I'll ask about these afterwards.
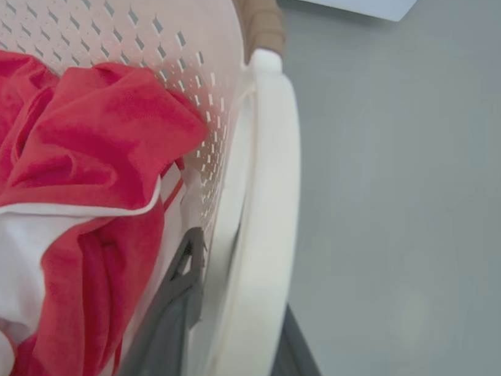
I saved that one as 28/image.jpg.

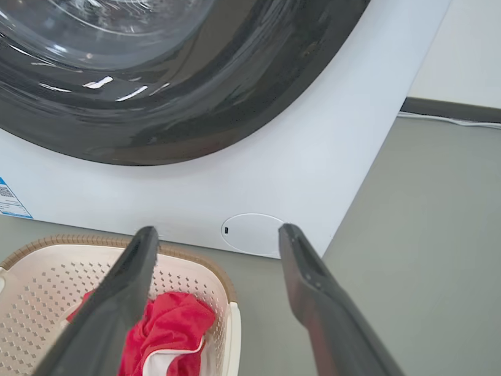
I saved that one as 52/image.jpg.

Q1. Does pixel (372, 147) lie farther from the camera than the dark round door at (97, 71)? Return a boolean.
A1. True

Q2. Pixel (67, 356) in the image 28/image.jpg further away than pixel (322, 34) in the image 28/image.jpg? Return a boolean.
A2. False

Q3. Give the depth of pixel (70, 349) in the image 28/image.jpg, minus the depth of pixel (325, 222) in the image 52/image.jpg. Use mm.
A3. -342 millimeters.

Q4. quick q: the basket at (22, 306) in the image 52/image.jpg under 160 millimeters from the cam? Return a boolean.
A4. False

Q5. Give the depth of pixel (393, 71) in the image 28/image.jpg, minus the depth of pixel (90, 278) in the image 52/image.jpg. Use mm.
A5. -126 millimeters.

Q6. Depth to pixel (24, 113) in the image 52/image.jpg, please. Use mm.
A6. 302 millimeters.

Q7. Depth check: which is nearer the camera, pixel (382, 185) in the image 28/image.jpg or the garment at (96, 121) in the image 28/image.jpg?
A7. The garment at (96, 121) in the image 28/image.jpg.

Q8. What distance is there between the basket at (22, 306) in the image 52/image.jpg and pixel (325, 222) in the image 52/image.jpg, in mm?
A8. 409 millimeters.

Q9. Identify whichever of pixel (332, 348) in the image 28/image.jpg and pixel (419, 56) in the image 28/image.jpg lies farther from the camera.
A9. Pixel (419, 56) in the image 28/image.jpg.

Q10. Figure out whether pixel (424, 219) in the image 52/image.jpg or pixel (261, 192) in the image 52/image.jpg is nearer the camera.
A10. Pixel (261, 192) in the image 52/image.jpg.

